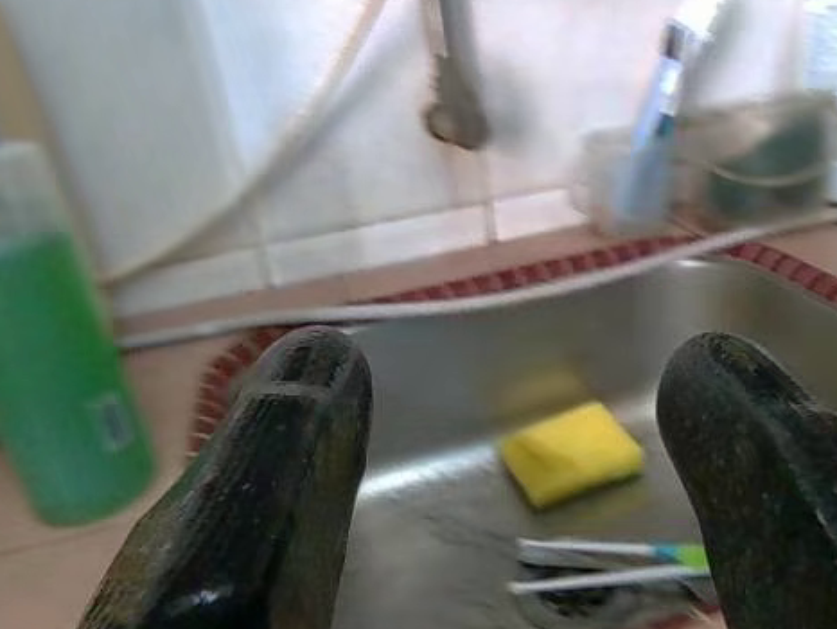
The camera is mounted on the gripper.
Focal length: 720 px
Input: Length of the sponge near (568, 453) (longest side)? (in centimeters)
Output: About 9.8 centimetres.
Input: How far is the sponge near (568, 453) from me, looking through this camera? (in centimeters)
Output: The depth is 54.9 centimetres.
